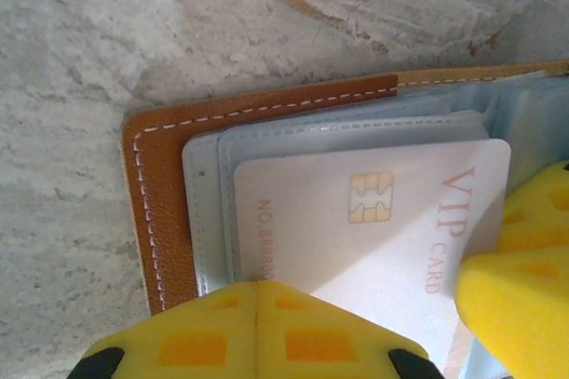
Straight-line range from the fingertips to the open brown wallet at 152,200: 35 millimetres.
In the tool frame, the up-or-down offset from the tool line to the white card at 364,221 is 21 millimetres up.
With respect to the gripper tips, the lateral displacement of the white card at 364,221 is 22 millimetres to the right.
